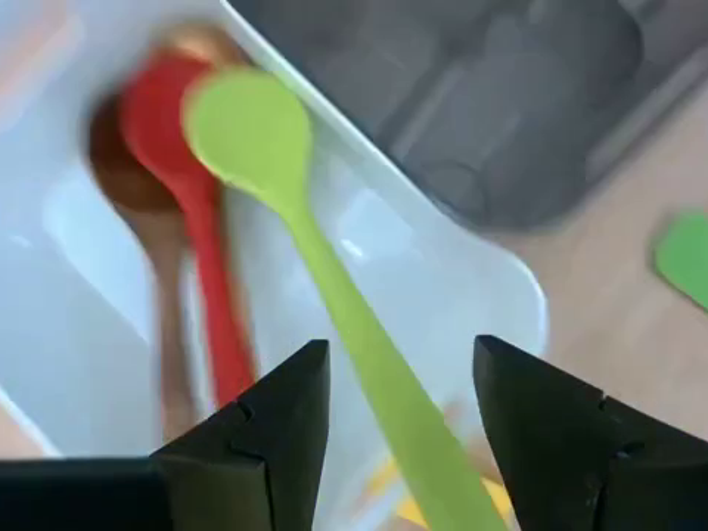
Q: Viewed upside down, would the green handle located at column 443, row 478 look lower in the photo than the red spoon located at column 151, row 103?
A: no
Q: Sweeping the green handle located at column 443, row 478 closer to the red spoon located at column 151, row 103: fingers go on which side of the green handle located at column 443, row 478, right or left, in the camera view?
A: right
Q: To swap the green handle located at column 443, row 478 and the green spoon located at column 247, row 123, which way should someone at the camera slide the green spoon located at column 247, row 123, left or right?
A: right
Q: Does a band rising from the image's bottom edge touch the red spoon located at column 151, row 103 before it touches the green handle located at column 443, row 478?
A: no
